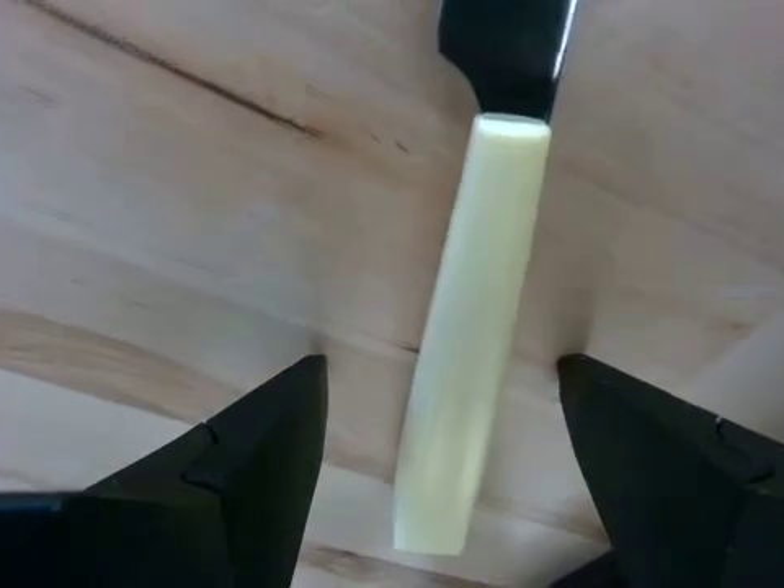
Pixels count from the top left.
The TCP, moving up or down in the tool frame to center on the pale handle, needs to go 19mm up.
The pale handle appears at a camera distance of 88mm.
